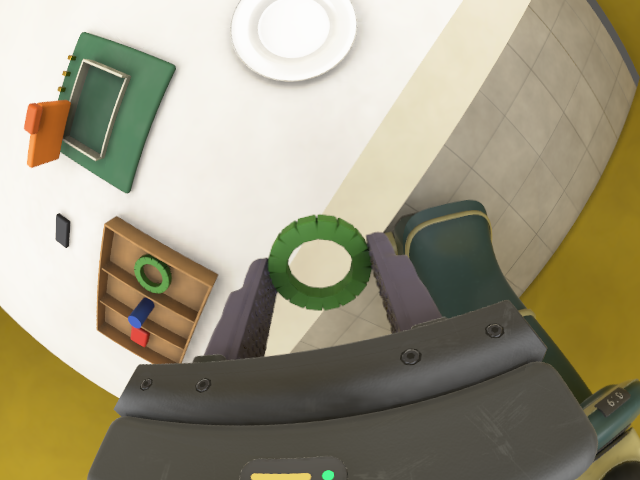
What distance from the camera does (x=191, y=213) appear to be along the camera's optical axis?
29.6 centimetres

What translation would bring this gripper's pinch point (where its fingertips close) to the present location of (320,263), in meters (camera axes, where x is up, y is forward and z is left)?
(-0.016, 0.172, -0.001)

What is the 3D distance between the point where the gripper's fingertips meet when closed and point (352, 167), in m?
0.156

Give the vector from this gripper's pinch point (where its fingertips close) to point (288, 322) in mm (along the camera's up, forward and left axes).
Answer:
(-99, 210, 42)

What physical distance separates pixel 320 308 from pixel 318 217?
5.3 cm

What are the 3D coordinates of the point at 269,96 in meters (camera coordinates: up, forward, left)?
(0.141, 0.246, 0.050)

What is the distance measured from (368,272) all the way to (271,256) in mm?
51

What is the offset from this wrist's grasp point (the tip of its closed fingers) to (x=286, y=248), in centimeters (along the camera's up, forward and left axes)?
(0.8, -1.5, 1.7)

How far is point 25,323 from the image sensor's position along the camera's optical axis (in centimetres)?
39.9

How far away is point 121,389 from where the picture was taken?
465mm

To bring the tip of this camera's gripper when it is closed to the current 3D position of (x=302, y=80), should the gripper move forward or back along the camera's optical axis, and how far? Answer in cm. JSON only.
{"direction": "forward", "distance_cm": 7.6}

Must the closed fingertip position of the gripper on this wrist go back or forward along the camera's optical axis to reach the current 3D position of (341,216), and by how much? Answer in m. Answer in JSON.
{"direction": "forward", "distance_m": 0.148}

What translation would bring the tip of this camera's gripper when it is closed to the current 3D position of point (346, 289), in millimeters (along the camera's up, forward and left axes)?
(-15, -4, -14)

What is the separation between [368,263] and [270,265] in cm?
5.0

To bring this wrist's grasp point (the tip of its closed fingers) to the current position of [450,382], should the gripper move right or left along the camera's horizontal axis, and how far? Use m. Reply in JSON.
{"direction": "right", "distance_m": 0.025}

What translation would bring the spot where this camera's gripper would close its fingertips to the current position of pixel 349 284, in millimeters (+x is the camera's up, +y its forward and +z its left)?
(-12, -5, -16)

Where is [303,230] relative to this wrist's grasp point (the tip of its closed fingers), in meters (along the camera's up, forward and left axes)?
(0.016, -0.019, 0.008)

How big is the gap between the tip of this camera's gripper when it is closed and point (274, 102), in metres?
0.181

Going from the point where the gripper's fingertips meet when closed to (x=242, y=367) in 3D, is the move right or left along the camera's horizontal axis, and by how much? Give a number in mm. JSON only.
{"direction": "left", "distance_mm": 19}

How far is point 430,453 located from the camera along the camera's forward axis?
0.110ft
